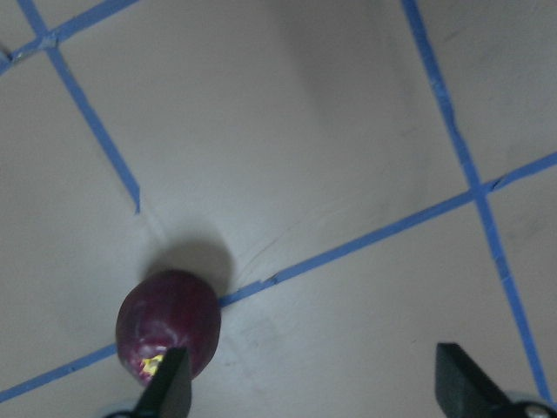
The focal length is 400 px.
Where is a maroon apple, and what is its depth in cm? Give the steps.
Location: (171, 311)
Endpoints: (115, 333), (220, 318)
Span in pixels = √((220 − 115)² + (333 − 318)²) = 106 px
Real span ≈ 7.3 cm
Distance = focal length × real span / span in pixels = 400 × 7.3 / 106 = 27.5 cm
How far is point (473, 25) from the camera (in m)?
0.283
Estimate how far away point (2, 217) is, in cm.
31.7
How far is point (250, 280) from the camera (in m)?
0.337
